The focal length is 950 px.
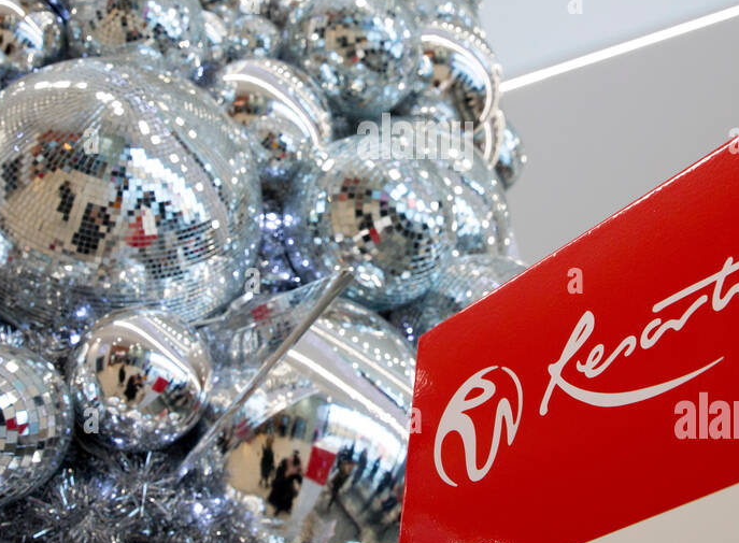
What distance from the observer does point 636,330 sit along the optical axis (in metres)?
0.33

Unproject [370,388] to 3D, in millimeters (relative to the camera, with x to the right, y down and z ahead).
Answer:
(1, 78, 644)

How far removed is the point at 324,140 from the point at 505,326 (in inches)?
21.1

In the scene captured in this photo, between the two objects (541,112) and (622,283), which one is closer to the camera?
(622,283)

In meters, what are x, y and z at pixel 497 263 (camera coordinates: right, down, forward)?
(0.12, -0.01, 0.85)

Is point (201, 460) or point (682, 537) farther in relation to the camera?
point (201, 460)

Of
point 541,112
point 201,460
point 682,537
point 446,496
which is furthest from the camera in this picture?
point 541,112

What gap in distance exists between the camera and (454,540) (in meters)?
0.36

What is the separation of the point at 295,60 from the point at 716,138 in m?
2.03

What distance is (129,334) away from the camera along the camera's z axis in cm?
62

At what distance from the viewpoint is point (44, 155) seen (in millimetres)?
623

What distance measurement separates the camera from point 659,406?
33 centimetres

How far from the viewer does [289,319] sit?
2.20ft

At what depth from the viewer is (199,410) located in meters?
0.65

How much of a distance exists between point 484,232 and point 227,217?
1.05ft

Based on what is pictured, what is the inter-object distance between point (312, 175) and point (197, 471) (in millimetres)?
267

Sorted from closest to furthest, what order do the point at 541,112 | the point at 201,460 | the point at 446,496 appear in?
the point at 446,496
the point at 201,460
the point at 541,112

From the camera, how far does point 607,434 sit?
0.33m

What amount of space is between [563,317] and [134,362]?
345mm

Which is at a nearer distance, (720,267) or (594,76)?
(720,267)

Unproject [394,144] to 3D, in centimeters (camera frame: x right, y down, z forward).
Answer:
(2, -12, 86)

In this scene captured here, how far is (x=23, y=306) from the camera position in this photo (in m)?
0.67

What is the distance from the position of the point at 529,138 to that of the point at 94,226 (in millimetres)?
2157
